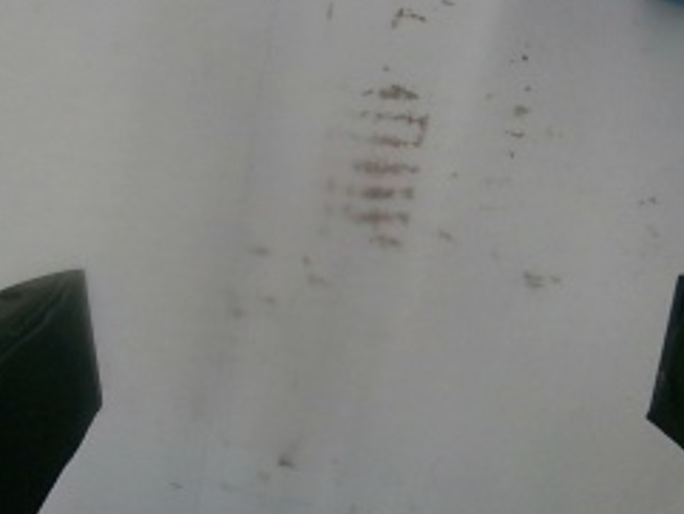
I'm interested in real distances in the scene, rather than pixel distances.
1. Measure how far the spot at x=376, y=353 and the spot at x=605, y=26 are from each other.
They're about 0.174 metres apart.
2. Distance of the spot at x=429, y=115 from the lens?
Around 0.279 metres.
3. What is the depth value of the spot at x=520, y=225?
About 0.279 metres.
4. Work out how far the spot at x=376, y=353 is from the camera's viewpoint.
Depth: 0.287 metres.
